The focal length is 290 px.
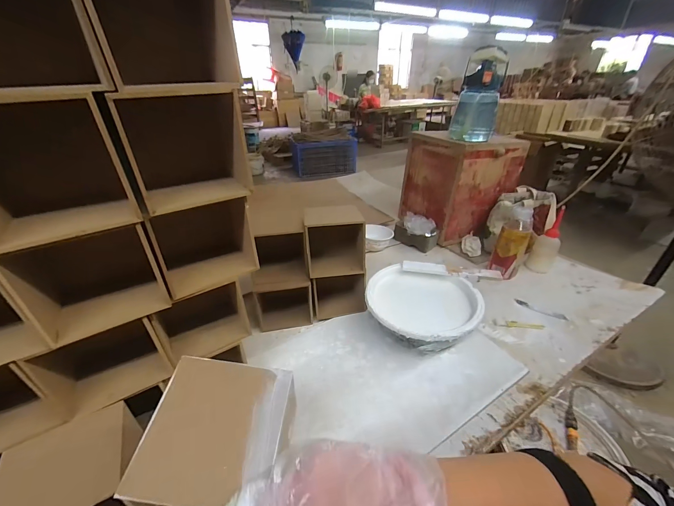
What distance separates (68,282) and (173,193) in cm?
15.7

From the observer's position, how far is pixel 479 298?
0.558 m

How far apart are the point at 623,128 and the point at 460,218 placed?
79.85 inches

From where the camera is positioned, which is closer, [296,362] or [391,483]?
[391,483]

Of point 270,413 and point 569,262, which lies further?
point 569,262

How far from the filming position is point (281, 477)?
0.578 feet

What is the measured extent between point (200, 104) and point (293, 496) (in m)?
0.401

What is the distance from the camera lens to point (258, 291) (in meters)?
0.561

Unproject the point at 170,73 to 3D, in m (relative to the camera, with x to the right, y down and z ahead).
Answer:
(-0.199, -0.215, 0.348)

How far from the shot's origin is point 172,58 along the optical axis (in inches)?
13.49

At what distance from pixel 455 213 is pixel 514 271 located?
0.740 feet

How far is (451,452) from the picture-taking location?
412mm

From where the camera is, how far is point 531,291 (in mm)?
708

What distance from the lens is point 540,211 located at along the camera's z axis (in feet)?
2.649

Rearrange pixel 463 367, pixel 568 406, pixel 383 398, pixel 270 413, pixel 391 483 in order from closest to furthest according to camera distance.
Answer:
pixel 391 483 → pixel 270 413 → pixel 383 398 → pixel 463 367 → pixel 568 406

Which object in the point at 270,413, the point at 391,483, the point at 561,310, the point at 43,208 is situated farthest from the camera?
the point at 561,310

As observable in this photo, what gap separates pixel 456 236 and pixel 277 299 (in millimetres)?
596

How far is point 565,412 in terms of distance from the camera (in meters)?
0.829

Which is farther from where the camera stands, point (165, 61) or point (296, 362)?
point (296, 362)

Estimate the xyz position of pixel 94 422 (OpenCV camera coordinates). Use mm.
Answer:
(-285, 199, 341)

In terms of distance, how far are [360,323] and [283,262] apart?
0.683ft

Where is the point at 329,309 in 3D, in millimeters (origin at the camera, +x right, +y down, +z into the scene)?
(-18, 130, 663)

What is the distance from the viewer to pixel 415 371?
0.515 m
